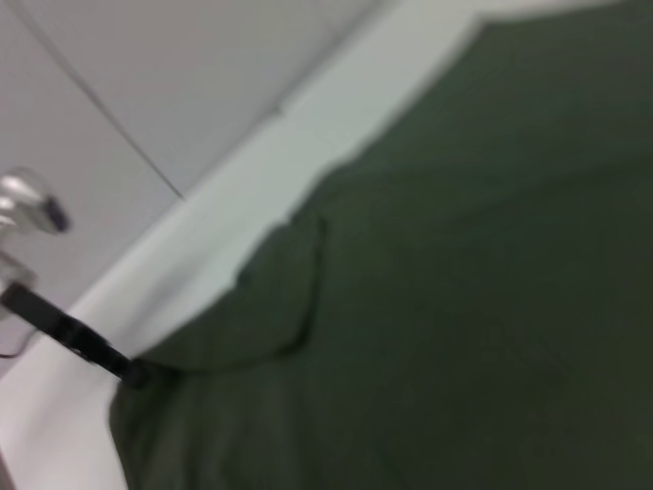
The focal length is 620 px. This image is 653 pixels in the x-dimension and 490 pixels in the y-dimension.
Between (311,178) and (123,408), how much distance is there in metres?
0.34

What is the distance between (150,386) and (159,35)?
20.71 inches

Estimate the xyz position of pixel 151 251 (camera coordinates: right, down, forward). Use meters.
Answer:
(-0.251, 0.007, 0.859)

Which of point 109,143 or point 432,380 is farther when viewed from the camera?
point 109,143

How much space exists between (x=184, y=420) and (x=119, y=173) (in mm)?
465

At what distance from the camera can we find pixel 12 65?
773 millimetres

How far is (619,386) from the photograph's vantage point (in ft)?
1.11

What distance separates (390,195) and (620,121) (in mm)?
213

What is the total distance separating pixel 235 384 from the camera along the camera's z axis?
53.3 cm

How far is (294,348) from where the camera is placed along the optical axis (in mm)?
524

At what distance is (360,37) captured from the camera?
3.490 ft

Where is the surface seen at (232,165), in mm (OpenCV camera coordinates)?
(-152, -122, 937)

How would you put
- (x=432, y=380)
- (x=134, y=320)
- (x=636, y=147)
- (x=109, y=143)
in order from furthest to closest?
(x=109, y=143) > (x=134, y=320) > (x=636, y=147) > (x=432, y=380)

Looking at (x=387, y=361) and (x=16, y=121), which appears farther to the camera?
(x=16, y=121)

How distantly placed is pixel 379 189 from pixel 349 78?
1.206 feet

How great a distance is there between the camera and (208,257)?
0.75 m

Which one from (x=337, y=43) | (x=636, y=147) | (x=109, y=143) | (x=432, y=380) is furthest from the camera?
(x=337, y=43)

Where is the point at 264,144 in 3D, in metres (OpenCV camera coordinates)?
(-0.102, -0.153, 0.929)

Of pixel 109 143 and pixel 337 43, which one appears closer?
pixel 109 143

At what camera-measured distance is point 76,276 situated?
869 mm

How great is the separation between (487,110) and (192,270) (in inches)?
15.17

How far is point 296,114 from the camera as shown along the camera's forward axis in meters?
0.95

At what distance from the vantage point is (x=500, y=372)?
0.39 m
